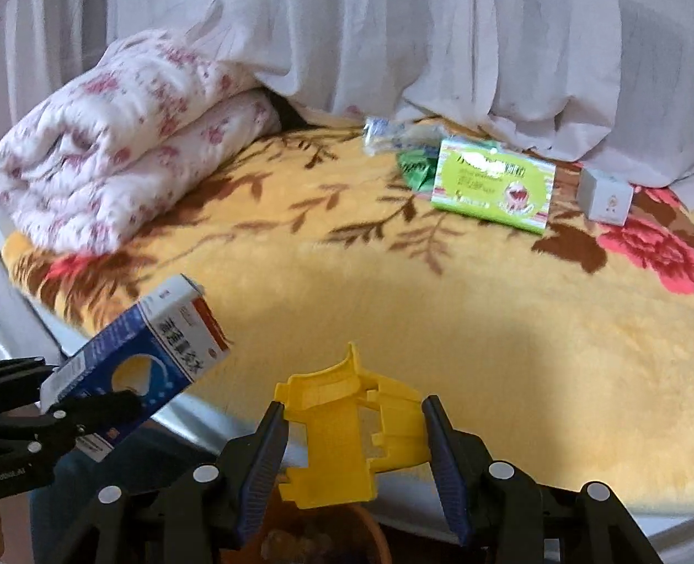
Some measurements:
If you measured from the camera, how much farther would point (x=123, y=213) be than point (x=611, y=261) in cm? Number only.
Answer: 9.4
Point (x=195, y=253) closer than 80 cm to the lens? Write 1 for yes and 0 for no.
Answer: 1
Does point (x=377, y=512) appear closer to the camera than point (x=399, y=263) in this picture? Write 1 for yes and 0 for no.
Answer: 0
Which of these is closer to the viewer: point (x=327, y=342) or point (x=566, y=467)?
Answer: point (x=566, y=467)
